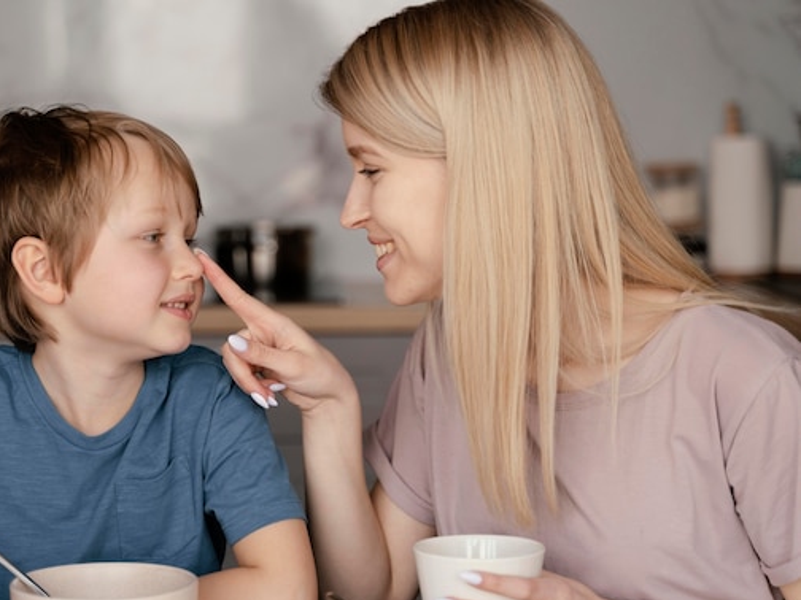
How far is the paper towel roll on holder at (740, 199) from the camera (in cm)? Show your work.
Edge pixels: (737, 103), (737, 276)
Real span ≈ 38.6 cm
Span in pixels = 276 − 103 = 173 px
Focal length ≈ 1380 px
Depth = focal length × real span ÷ span in pixels = 1380 × 38.6 ÷ 173 = 307.9 cm
